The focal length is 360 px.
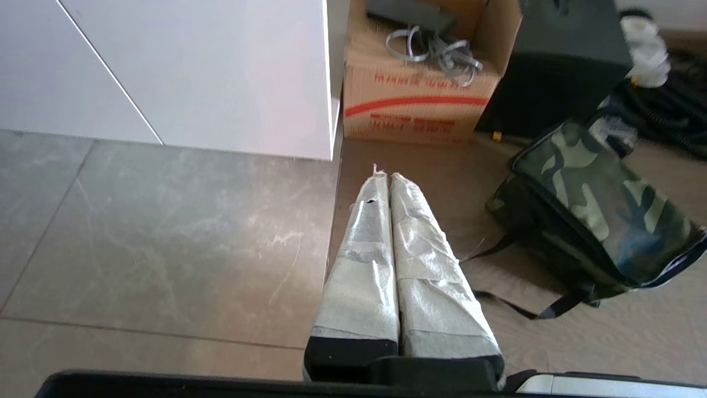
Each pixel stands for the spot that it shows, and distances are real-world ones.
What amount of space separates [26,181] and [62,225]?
0.17 meters

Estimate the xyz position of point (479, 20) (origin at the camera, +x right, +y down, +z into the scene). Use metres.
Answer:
(0.283, -0.426, 0.820)

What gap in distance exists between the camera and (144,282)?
70.6 cm

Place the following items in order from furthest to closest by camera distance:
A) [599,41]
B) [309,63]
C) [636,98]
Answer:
[636,98]
[599,41]
[309,63]

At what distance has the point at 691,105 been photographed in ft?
2.95

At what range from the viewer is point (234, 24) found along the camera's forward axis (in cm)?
46.0

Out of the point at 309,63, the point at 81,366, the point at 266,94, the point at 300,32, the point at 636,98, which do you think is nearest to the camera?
the point at 300,32

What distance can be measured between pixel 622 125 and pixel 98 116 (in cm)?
118.4

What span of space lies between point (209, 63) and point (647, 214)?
0.78m

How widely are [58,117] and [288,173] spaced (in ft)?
1.49

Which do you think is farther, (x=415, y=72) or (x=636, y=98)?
(x=636, y=98)

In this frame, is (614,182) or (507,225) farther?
(507,225)

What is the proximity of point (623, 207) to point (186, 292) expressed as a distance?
83.2 cm

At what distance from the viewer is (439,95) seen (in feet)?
2.39

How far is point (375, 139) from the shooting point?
0.88 m

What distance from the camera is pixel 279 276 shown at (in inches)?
28.42

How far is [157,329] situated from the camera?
66.6 cm

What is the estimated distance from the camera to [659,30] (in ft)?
3.42

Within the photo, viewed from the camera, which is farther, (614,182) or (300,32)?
(614,182)

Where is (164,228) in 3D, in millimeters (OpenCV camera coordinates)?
(-409, 49, 759)

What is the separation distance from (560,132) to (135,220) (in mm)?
902

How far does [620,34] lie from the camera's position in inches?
28.56

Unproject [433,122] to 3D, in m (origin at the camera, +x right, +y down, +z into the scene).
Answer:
(0.173, -0.187, 0.806)
